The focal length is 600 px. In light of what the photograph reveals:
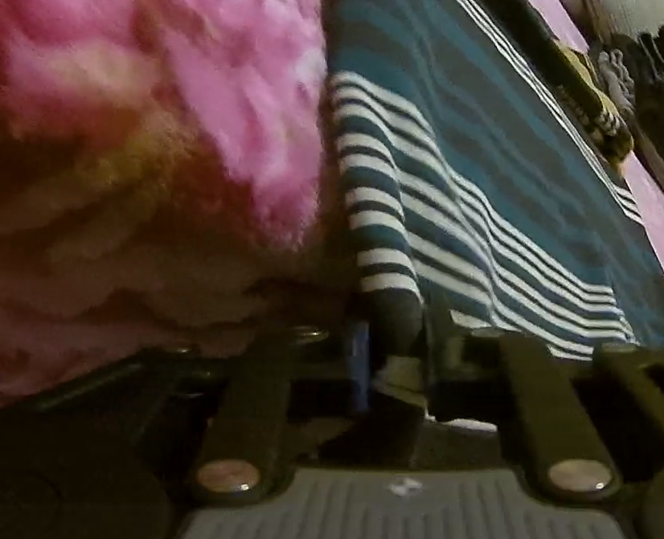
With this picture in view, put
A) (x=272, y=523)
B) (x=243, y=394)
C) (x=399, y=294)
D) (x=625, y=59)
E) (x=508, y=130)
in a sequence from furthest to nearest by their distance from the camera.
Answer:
1. (x=625, y=59)
2. (x=508, y=130)
3. (x=399, y=294)
4. (x=243, y=394)
5. (x=272, y=523)

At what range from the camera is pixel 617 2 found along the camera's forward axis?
1114mm

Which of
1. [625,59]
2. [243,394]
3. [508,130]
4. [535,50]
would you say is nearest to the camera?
[243,394]

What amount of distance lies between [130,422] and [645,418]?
0.224ft

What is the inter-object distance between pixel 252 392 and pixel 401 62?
13.6cm

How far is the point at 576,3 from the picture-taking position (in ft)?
3.802

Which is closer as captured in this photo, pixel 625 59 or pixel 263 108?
pixel 263 108

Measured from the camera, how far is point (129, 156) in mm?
112

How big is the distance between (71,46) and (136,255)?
0.049 meters

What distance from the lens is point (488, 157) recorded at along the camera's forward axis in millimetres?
247

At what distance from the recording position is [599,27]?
1.169 m

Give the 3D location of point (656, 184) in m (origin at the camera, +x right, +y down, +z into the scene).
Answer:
(0.673, -0.159, 1.109)

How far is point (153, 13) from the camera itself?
114 mm

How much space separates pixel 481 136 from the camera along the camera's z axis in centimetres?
25.0

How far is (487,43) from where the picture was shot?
0.320m

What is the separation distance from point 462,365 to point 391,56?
0.118 metres

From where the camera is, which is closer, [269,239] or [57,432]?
[57,432]

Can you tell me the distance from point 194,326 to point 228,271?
0.021 m

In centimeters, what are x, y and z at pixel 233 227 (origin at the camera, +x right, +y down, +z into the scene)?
(-2.2, -0.9, 13.5)

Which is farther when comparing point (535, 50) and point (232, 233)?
point (535, 50)

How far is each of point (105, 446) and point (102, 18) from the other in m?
0.078

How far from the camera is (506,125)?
0.282m

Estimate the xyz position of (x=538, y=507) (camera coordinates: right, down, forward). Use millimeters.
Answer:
(21, 27, 59)
